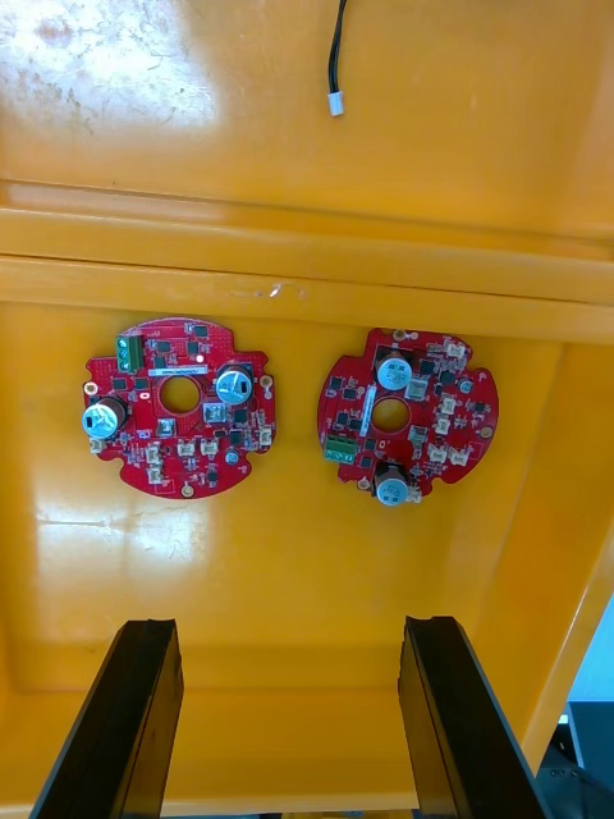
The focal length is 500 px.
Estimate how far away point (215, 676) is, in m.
0.331
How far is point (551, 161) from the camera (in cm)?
22.3
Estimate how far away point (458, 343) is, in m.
0.238
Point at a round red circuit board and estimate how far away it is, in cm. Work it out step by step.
Pixel: (450, 419)
Edge pixels: (319, 410), (495, 424)
Span in the image = sqrt((495 - 319)^2 + (424 - 410)^2) = 177 px
True span: about 9.0 cm
Depth = focal length * true span / span in the image = 500 * 9.0 / 177 = 25.4 cm
